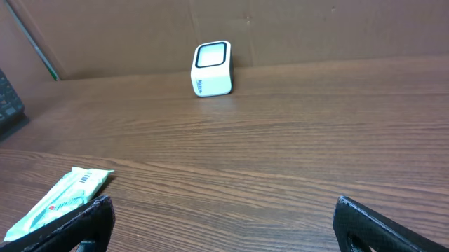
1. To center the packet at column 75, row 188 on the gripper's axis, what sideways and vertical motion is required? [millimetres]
It's 217 mm to the left and 152 mm down in the gripper's frame.
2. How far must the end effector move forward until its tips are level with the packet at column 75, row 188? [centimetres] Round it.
Close to 19 cm.
